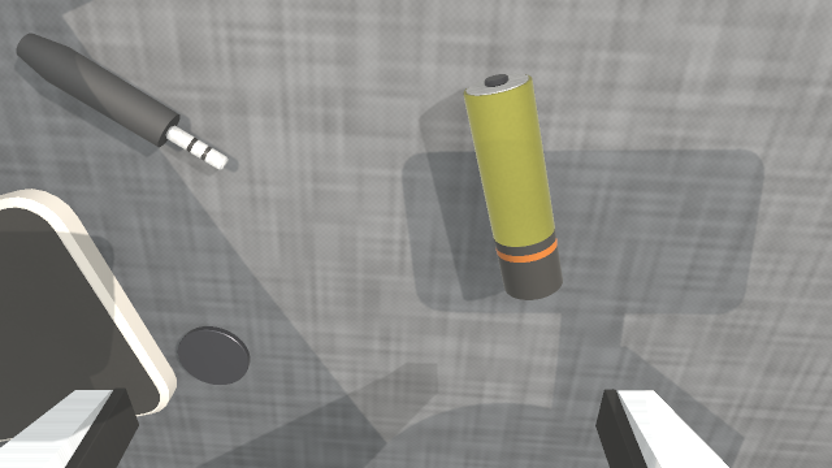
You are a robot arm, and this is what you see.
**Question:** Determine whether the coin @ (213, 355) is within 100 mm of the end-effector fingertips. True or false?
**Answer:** true

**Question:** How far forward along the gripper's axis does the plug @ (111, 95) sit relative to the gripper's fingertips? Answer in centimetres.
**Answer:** Something like 4.1 cm.

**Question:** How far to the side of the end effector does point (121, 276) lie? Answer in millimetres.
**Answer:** Roughly 70 mm to the left for point (121, 276).

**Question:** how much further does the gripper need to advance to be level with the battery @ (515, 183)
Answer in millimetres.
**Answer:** It's 30 mm.

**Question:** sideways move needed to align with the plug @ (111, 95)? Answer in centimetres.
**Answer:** 5.5 cm to the left.

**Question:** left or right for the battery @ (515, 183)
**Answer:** That's right.

